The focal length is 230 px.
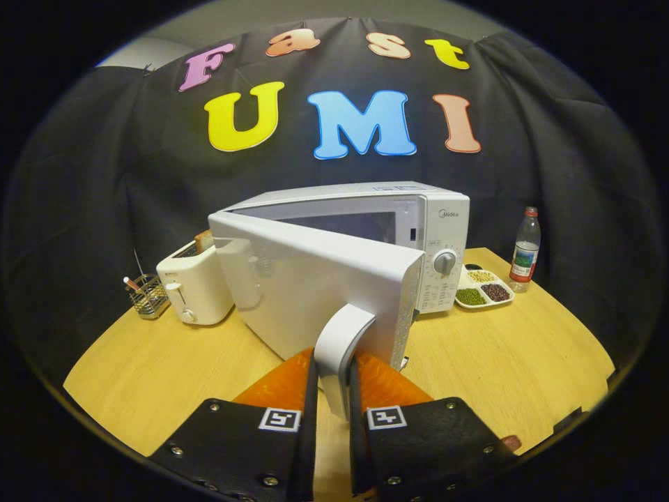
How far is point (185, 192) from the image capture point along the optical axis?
71.5 cm

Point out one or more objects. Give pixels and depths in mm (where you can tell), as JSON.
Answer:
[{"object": "plastic bottle", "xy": [525, 245], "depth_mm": 363}, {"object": "wooden table", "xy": [508, 362], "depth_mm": 227}, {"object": "wire basket", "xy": [148, 297]}, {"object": "white toaster", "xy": [195, 283], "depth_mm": 382}, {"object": "white microwave", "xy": [431, 223], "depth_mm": 300}]

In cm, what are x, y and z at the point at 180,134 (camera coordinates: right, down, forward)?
(-59.7, -53.4, 62.4)

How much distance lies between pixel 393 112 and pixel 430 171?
0.27 m

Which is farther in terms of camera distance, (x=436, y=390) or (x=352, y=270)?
(x=436, y=390)

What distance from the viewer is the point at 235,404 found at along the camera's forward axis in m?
0.06

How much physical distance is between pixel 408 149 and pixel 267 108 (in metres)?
0.52

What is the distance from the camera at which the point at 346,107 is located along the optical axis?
62.8 cm

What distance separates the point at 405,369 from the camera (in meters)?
0.27

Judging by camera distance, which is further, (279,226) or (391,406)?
(279,226)

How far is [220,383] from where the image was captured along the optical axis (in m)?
0.26

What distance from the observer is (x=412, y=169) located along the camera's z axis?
27.67 inches

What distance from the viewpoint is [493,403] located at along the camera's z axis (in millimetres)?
170

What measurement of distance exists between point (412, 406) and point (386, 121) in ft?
2.71

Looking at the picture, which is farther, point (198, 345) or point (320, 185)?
point (320, 185)

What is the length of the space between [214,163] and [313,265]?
0.78 m

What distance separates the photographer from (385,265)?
11.3 cm

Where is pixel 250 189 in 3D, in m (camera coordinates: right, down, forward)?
(-0.292, -0.247, 0.736)
